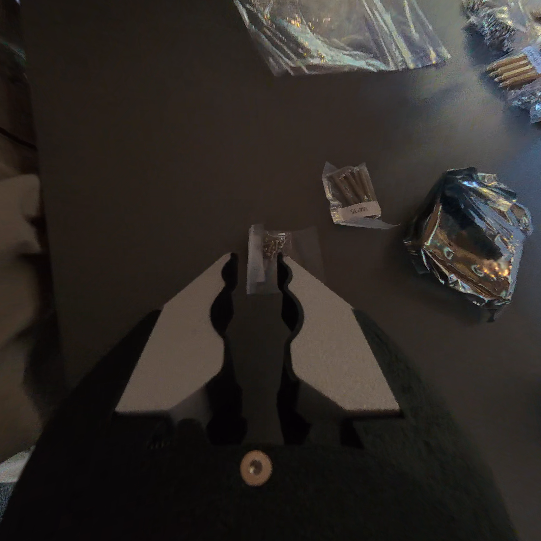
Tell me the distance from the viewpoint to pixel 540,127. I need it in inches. Approximately 9.8 in.
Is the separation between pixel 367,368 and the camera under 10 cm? Yes.
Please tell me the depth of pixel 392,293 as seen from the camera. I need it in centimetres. Approximately 17.2 cm.
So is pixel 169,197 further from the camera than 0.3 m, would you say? No.
